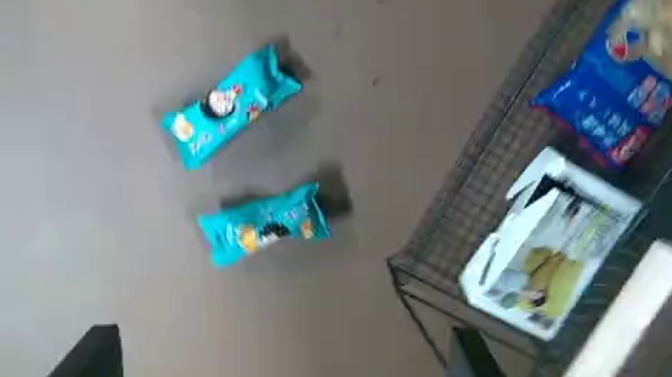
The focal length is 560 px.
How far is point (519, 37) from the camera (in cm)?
51.4
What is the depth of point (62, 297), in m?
0.57
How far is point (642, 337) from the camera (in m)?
0.35
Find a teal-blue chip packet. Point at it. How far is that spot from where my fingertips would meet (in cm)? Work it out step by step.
Where the fingertips would meet: at (289, 331), depth ≈ 15.6 cm
Teal-blue chip packet: at (240, 231), depth ≈ 51.3 cm
Forward = object depth − fingertip depth = 51.3 − 15.6 = 35.7 cm
Right of the fingertips ≈ -6.5 cm
Down from the fingertips ≈ 3.3 cm
Total distance = √(forward² + right² + down²) = √(35.7² + (-6.5)² + 3.3²) = 36.4 cm
